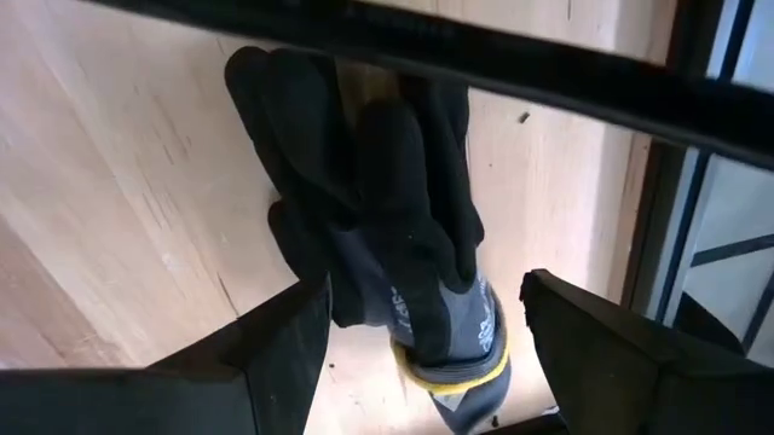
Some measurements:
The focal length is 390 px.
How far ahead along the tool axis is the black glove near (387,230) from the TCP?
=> 16 millimeters
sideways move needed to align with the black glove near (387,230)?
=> Left by 12 millimeters
